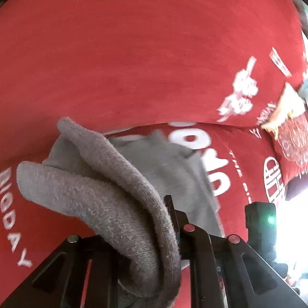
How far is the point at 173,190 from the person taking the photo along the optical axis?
274 mm

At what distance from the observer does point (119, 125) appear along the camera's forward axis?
0.240 metres

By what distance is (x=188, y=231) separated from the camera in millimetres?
78

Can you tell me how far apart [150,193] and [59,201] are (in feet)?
0.174

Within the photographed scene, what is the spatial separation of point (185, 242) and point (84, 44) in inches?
7.27

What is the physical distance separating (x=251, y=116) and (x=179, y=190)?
0.399 m

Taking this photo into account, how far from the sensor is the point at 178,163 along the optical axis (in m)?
0.301

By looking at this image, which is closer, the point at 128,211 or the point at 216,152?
the point at 128,211

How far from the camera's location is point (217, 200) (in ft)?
1.081

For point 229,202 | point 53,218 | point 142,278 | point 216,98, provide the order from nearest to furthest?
1. point 142,278
2. point 53,218
3. point 216,98
4. point 229,202

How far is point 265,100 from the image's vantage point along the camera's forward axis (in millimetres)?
382

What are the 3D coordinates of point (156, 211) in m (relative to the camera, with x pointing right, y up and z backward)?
(0.001, -0.029, -0.070)

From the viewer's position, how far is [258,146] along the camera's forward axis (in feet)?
1.735

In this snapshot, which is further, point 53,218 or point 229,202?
point 229,202

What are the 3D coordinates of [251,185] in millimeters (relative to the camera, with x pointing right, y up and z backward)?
(346, -108, -426)

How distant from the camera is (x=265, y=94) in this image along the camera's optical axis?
34.5 centimetres

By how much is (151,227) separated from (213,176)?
0.327 metres
